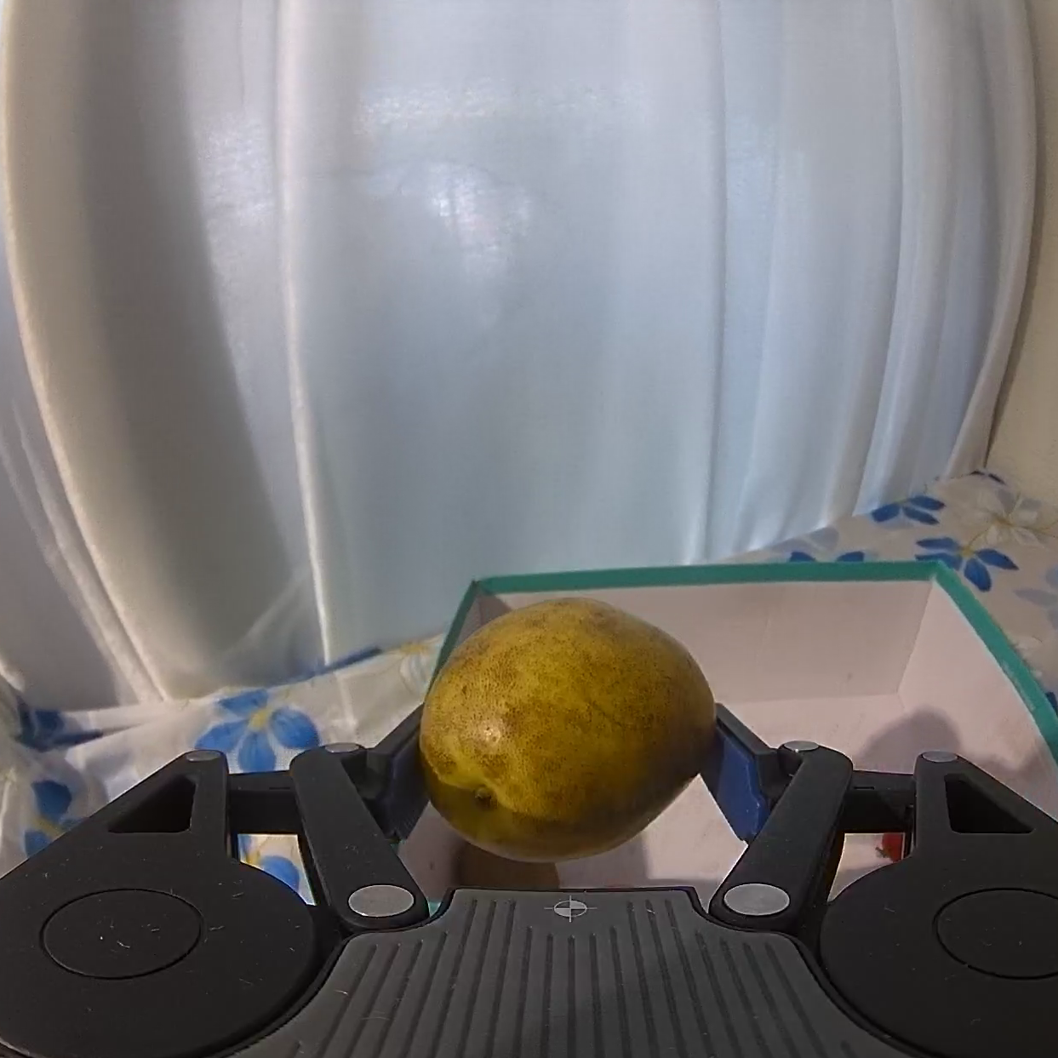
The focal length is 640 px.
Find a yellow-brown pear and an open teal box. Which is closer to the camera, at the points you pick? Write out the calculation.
Yellow-brown pear: at (567, 733), depth ≈ 10.1 cm
Open teal box: at (985, 629), depth ≈ 28.9 cm
Comparison: 10.1 < 28.9
Answer: yellow-brown pear
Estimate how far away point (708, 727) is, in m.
0.119
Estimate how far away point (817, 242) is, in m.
0.416
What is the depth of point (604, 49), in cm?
30.1
